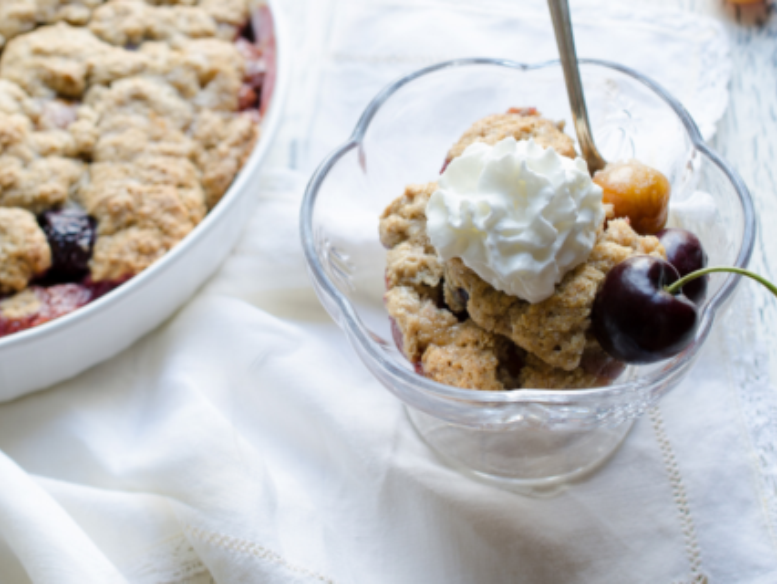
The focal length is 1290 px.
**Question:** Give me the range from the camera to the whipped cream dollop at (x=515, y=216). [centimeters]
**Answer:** Somewhere near 30.0 centimeters.

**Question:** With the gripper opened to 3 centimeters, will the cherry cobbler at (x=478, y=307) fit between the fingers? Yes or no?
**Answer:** no

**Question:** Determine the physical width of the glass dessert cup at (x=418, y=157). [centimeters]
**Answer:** Around 12.0 centimeters across.

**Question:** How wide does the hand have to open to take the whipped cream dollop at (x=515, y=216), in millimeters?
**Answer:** Maybe 40 millimeters.

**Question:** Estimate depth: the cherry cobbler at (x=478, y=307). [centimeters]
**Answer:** Maybe 30.8 centimeters.

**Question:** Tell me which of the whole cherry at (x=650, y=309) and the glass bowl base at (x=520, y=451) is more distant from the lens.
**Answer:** The glass bowl base is more distant.

